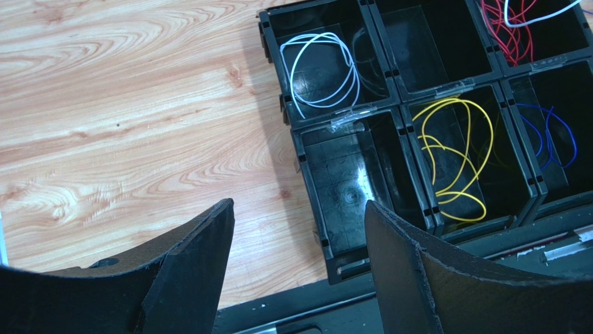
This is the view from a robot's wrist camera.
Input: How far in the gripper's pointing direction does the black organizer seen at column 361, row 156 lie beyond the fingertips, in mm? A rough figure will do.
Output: ~186 mm.
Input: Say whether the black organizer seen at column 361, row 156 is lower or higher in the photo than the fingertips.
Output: Higher.
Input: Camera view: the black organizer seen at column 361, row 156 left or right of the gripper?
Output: Right.
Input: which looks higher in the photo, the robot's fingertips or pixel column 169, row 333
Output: The robot's fingertips.
